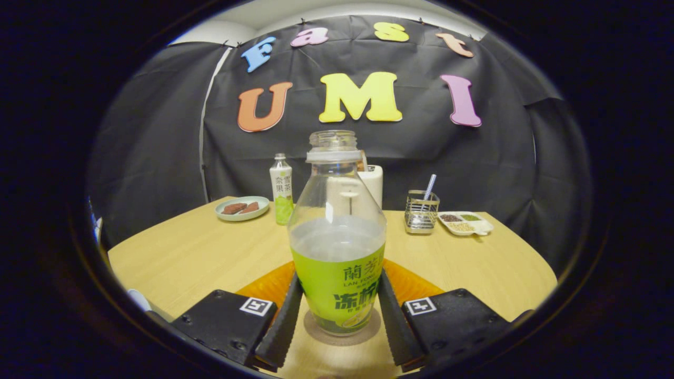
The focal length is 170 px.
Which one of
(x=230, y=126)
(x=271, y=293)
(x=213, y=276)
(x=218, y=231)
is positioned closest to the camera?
(x=271, y=293)

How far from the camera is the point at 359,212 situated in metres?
0.10

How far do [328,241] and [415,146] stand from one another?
0.59 m

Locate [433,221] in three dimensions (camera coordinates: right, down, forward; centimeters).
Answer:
(23.4, 8.5, 38.5)

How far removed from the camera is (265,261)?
0.937 ft

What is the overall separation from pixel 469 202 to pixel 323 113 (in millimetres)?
734

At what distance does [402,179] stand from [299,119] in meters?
0.50

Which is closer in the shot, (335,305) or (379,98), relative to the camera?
(335,305)

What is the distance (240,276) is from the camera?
22.7 centimetres

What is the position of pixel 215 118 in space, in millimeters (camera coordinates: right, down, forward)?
(-759, -511, 698)

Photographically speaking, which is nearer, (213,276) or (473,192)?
(213,276)

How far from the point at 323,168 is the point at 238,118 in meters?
0.89

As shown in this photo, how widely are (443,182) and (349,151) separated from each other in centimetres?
60.8

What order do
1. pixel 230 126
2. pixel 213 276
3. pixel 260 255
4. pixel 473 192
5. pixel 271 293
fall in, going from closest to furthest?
pixel 271 293
pixel 213 276
pixel 260 255
pixel 473 192
pixel 230 126

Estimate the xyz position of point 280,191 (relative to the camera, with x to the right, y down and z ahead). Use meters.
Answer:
(-0.162, -0.003, 0.430)

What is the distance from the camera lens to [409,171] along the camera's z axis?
595mm

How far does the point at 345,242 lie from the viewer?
0.09 meters

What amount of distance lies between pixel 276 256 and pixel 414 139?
60.6cm

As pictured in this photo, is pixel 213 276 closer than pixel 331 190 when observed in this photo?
No

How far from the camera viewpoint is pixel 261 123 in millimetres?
665

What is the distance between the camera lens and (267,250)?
1.070 feet

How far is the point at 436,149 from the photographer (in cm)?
54.5

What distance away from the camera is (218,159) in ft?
2.47
